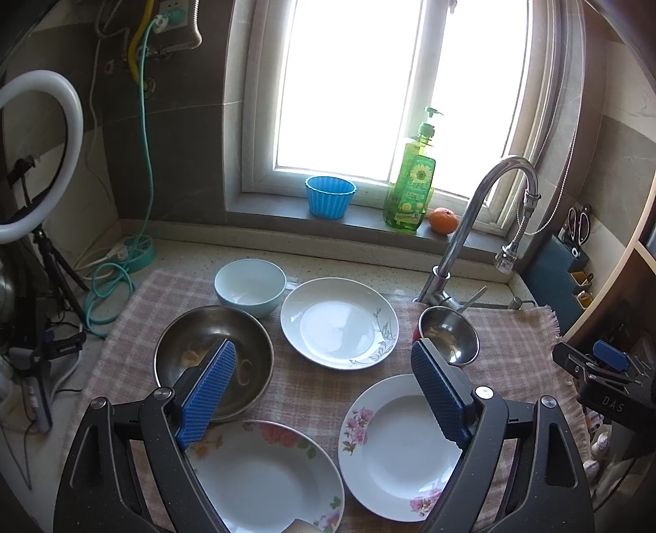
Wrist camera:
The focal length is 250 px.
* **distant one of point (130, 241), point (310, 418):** point (130, 241)
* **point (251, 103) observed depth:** 46.5 cm
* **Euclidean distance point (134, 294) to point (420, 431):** 51.2 cm
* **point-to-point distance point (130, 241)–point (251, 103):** 44.4 cm
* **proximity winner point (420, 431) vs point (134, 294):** point (420, 431)
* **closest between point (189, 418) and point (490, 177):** point (189, 418)
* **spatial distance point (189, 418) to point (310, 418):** 25.5 cm
